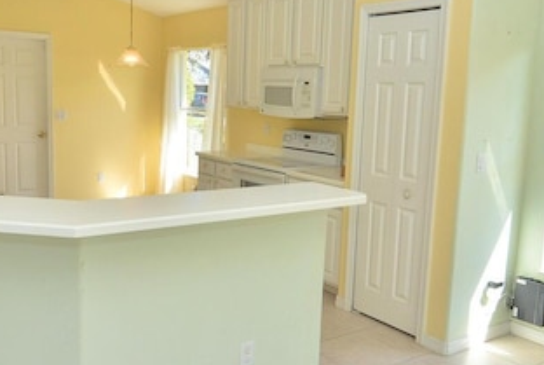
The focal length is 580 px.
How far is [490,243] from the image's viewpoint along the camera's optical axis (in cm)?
353

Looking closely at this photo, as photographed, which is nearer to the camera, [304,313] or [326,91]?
[304,313]

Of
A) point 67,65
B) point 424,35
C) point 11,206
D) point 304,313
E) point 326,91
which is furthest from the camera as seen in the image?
point 67,65

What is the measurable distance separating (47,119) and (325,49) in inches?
135

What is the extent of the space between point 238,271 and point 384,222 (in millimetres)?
1550

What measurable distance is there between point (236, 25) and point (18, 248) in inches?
145

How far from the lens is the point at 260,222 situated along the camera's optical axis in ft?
7.88

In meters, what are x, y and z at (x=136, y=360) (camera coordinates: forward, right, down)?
(2.16, -0.50, 0.66)

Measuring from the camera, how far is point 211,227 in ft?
7.41

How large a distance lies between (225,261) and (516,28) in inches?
88.2

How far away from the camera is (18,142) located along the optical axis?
6.16 meters

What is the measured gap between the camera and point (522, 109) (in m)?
3.55

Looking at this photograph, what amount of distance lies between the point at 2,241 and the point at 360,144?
2385mm

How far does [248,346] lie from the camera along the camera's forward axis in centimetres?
248

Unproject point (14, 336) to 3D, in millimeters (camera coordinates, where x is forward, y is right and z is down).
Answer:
(2030, -906, 540)

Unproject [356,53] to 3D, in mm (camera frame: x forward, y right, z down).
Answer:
(3740, 535, -822)

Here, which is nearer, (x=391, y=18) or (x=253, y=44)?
(x=391, y=18)

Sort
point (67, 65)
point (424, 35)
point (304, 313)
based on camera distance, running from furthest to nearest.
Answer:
point (67, 65), point (424, 35), point (304, 313)

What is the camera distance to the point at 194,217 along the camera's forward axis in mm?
1981

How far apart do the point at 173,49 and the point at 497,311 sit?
4.61 metres

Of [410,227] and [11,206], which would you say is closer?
[11,206]

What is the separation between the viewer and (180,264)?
221cm

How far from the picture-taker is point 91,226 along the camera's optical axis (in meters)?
1.75
